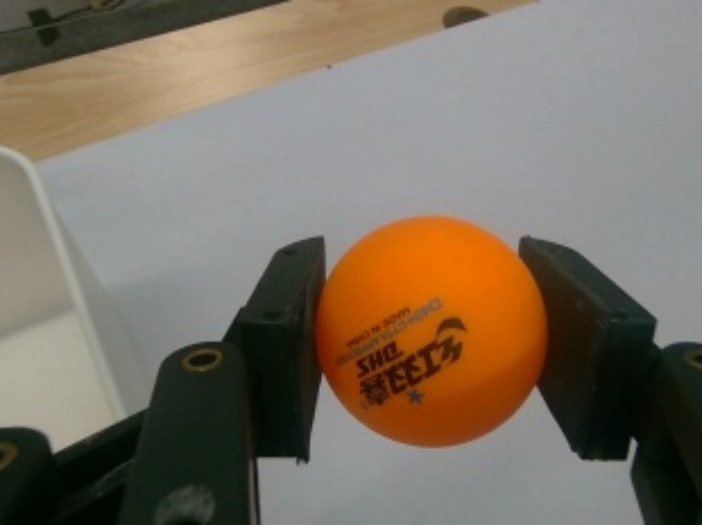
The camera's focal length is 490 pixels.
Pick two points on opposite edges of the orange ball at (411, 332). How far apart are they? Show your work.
True size: about 4.1 cm
Endpoints: (318, 332), (546, 332)
Size in the image = 546 - 318 = 228 px
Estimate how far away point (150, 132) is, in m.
0.296
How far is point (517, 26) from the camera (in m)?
0.387
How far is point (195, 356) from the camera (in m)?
0.073
